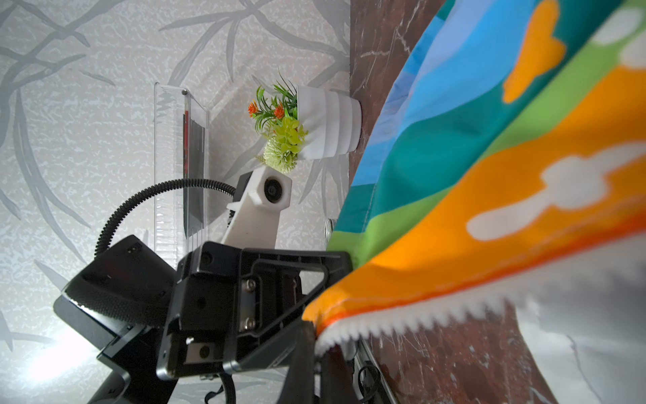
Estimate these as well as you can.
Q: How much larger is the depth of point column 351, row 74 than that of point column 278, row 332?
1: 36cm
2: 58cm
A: 1: 36cm
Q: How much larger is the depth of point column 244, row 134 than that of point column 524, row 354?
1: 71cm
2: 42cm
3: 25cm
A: 2: 42cm
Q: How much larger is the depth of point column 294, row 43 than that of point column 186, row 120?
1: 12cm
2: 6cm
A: 1: 12cm
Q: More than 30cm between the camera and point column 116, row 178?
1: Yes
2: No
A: 1: Yes
